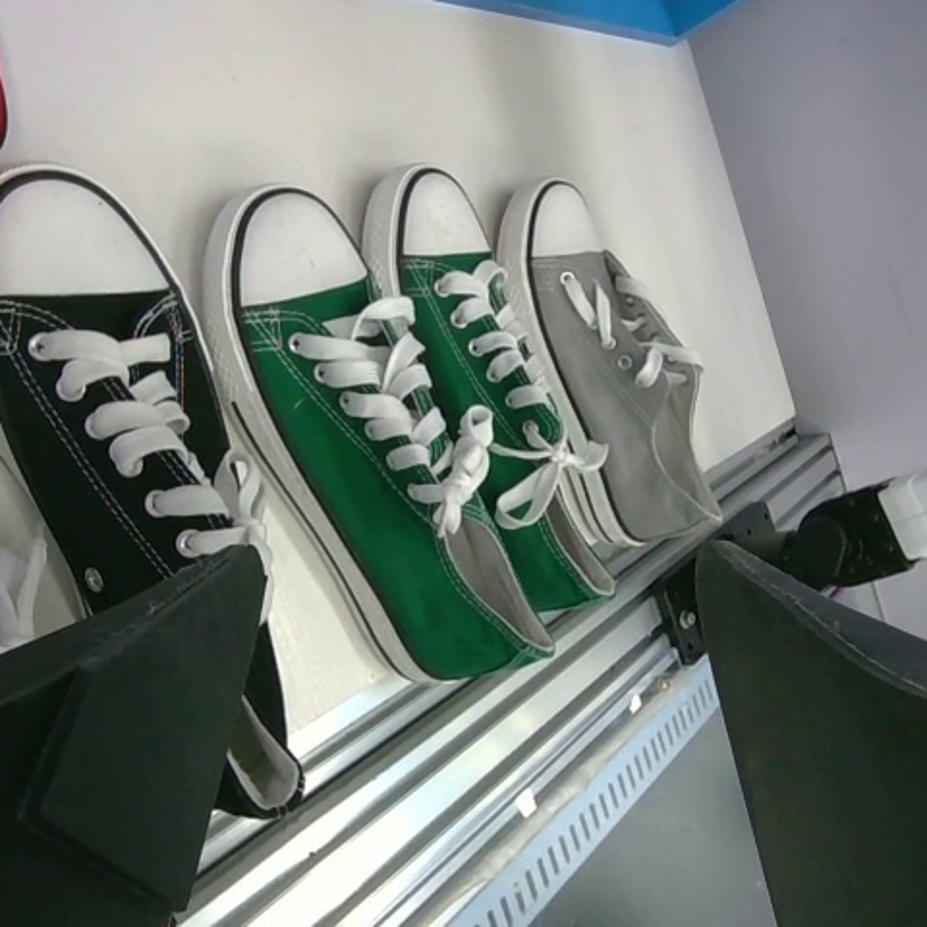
<question>If they were matching objects, which would take up fewer pixels in this wrist-camera shot, the black shoe @ 85,371 or the grey sneaker?</question>
<answer>The grey sneaker</answer>
<question>To check whether a tray fits between them, you run a ruler from the black shoe @ 85,371 toward the grey sneaker. Which way in the picture does it point, right or left?</question>
<answer>Right</answer>
<question>To slide the grey sneaker to the nearest side edge of the photo, which way should it move, right or left?</question>
<answer>Right</answer>
<question>Judging sizes from this photo as if everything were the same distance away, would you overestimate or underestimate the size of the grey sneaker relative to the black shoe @ 85,371?</question>
<answer>Underestimate</answer>
